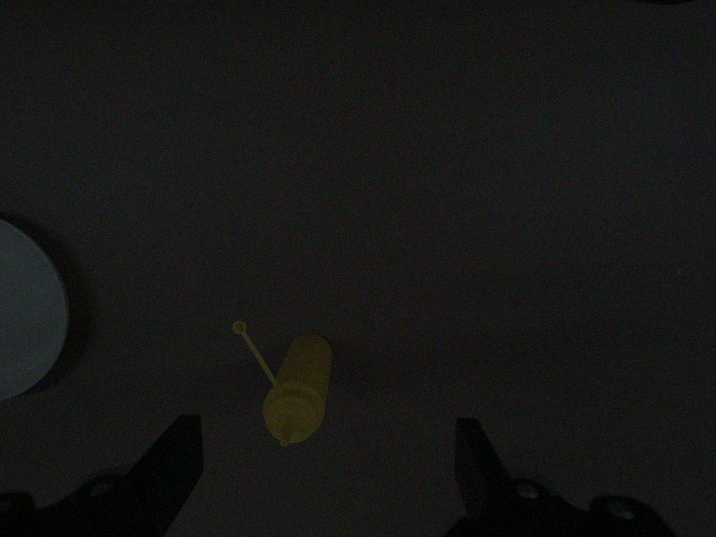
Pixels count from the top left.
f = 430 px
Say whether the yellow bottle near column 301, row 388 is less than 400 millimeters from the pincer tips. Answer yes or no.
Yes
